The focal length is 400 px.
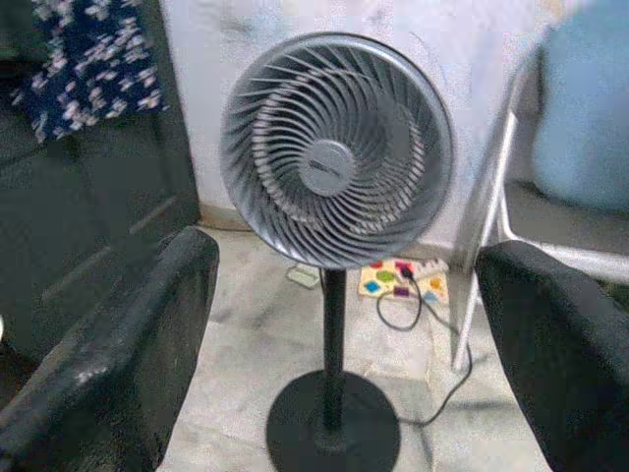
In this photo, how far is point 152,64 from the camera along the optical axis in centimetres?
107.2

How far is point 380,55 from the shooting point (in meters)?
0.39

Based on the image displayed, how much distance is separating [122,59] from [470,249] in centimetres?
113.1

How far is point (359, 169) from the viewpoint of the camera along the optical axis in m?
0.44

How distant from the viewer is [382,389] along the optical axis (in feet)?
3.09

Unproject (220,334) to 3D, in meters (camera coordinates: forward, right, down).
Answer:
(1.092, -0.253, 0.277)

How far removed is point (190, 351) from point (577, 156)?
1.03 metres

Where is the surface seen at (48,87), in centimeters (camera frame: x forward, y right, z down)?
(86.5, -57.1, -31.4)

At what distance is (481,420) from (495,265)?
0.94m

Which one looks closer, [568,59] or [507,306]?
[507,306]

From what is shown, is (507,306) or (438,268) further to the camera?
(438,268)

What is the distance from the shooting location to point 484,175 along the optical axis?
1170mm

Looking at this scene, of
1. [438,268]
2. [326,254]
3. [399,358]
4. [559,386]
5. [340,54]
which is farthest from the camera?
[438,268]

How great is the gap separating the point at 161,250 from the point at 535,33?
45.45 inches

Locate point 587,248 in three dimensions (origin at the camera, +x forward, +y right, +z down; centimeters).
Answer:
(76.5, 52.3, 2.9)

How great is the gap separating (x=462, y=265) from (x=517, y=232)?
0.49m

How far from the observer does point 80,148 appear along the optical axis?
1.02 meters

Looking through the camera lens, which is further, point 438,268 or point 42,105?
point 438,268

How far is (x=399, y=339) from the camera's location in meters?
1.06

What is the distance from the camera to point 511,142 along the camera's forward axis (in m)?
0.96

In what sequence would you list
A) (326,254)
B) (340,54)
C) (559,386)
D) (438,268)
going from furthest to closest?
(438,268)
(326,254)
(340,54)
(559,386)

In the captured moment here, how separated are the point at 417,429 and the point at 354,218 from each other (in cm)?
62.2

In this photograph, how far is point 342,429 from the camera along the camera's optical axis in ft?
2.77
